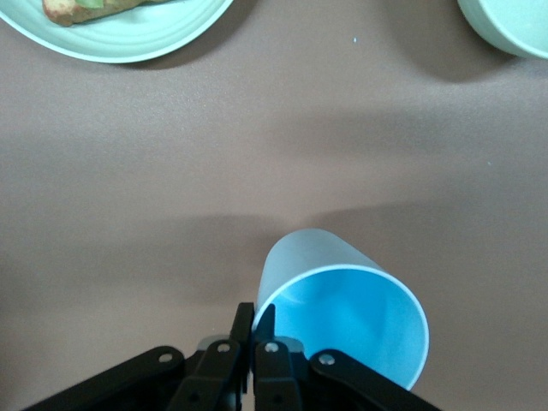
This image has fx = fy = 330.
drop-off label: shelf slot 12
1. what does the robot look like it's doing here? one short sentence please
it seems to be gripping or reaching for a piece of tableware on a table.
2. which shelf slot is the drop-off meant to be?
shelf slot 12
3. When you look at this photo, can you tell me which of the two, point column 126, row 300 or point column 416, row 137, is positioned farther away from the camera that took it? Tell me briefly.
Probably point column 126, row 300.
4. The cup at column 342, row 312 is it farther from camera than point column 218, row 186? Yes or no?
No
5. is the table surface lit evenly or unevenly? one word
unevenly
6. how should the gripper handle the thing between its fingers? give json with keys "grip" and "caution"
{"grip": "gently pinch the rim", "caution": "don't squeeze hard enough to bend the wall"}
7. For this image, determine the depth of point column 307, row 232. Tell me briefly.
About 226 mm.
